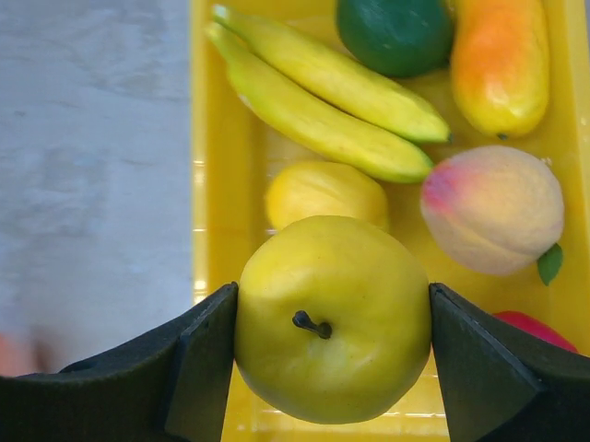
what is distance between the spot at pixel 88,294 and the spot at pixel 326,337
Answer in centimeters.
30.2 cm.
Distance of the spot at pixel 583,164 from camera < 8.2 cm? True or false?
False.
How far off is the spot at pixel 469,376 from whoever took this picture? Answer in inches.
3.9 in.
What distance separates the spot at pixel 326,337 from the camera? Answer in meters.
0.124 m.
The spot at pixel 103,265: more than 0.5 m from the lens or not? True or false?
False.
